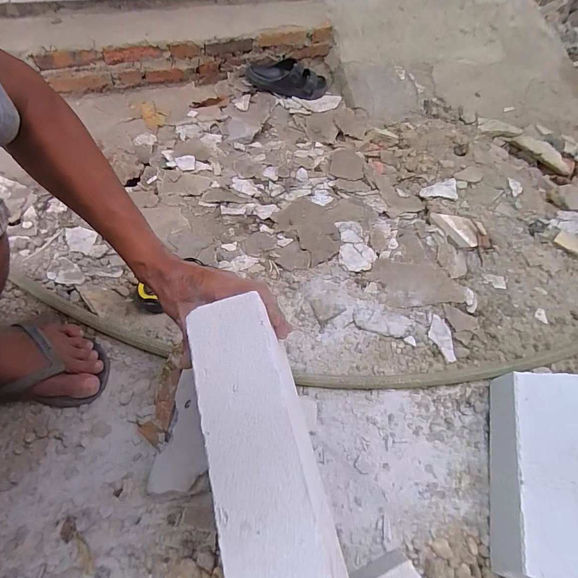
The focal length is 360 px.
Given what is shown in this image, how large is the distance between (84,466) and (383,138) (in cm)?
103.2

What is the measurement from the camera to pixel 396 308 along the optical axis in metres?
0.71

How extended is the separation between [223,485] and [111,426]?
31.4cm

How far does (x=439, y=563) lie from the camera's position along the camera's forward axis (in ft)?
1.69

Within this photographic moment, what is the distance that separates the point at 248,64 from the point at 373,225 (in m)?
0.65

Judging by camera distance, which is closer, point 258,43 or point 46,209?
point 46,209

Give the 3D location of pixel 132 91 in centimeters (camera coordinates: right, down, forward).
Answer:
(-44.5, -56.0, 94.3)

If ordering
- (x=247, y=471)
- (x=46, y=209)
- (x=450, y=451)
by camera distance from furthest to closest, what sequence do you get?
1. (x=46, y=209)
2. (x=450, y=451)
3. (x=247, y=471)

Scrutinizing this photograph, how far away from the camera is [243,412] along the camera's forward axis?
0.31 m

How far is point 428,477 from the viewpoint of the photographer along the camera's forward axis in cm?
56.2

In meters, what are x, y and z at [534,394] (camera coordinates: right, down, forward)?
(0.359, 0.152, 0.575)

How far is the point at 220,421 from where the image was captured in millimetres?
307

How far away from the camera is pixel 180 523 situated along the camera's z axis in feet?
1.56

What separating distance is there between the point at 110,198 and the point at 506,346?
69.7cm

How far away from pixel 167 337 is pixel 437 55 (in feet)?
4.18

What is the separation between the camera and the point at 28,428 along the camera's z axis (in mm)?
504

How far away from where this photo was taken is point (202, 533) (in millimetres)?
480

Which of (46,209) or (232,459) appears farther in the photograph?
(46,209)

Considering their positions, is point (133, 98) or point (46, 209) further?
point (133, 98)

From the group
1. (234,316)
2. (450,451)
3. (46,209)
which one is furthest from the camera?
(46,209)

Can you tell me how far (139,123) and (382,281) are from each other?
749 millimetres

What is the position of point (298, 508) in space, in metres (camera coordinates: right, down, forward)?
(0.005, 0.160, 0.282)

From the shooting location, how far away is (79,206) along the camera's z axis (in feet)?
1.26
